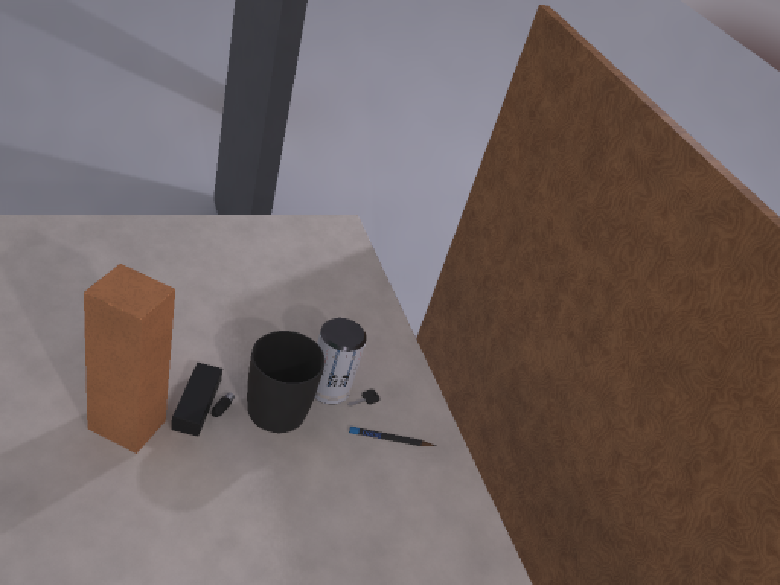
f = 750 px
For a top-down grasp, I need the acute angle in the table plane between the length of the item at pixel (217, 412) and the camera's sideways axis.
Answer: 67 deg.
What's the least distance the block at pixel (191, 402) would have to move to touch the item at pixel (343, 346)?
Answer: 13 cm.
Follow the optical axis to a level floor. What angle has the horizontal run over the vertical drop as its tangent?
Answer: 51 deg.
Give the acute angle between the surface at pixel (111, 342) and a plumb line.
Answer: 0 deg.
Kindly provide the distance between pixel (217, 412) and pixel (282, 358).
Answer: 12 cm.
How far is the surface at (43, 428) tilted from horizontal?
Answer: 0 deg.
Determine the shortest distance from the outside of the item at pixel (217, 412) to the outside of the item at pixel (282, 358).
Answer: 2 cm.
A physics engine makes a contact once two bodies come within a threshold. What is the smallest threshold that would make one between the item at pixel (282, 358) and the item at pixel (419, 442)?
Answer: 6 cm.
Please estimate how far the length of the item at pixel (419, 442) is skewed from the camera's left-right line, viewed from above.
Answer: 3 deg.
